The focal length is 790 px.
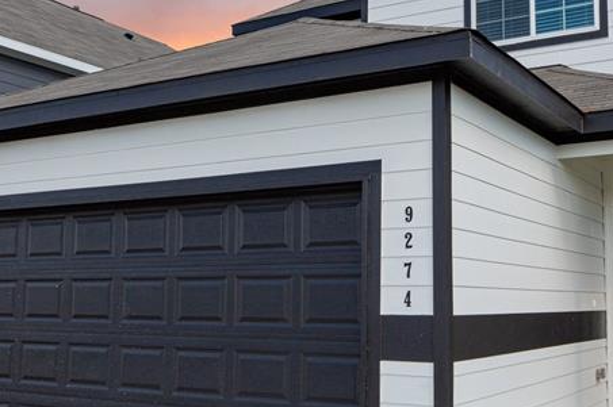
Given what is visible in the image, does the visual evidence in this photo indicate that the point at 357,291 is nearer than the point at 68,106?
Yes

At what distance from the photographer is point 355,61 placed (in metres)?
5.26

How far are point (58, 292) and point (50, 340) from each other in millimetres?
414

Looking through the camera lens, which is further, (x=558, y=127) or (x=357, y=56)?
(x=558, y=127)

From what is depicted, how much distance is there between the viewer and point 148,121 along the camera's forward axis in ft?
21.5

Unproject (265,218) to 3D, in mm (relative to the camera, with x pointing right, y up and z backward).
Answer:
(-293, -112, -5905)

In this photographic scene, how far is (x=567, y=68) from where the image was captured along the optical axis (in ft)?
28.5

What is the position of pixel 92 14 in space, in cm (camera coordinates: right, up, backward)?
(-478, 426, -1834)

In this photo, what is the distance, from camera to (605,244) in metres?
8.46

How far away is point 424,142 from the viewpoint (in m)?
5.14

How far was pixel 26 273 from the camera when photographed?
7346mm

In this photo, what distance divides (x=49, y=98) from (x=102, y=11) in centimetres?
1335

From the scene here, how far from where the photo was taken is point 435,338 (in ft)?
16.1

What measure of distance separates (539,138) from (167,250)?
322 cm

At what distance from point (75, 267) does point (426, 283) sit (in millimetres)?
3424

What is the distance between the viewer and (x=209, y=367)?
605cm

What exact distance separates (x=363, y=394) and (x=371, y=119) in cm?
183

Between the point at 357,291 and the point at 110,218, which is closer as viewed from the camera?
the point at 357,291

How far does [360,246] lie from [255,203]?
98 centimetres

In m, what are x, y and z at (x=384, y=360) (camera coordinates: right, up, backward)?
(0.51, -1.02, -5.09)

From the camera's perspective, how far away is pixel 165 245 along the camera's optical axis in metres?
6.46
